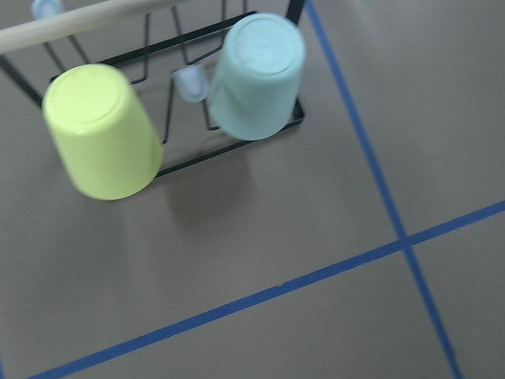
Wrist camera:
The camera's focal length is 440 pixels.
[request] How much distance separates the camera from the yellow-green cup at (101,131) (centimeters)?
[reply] The depth is 29 cm.
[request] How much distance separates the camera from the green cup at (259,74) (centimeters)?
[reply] The depth is 31 cm.
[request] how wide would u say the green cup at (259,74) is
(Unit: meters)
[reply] It's about 0.07 m across.
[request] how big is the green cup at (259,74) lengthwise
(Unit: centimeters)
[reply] Around 11 cm, longest side.
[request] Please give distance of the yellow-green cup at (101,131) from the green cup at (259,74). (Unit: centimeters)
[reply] About 11 cm apart.
